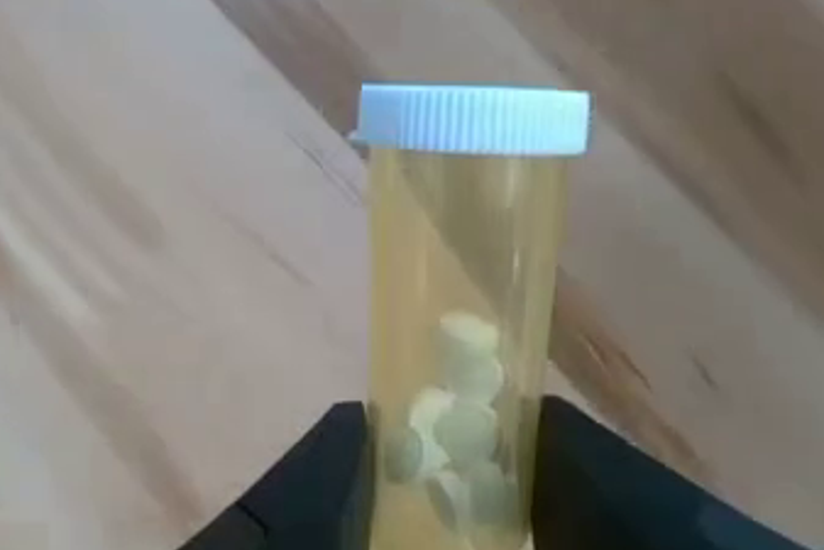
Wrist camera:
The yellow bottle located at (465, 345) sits 0.019 m from the gripper's fingertips.
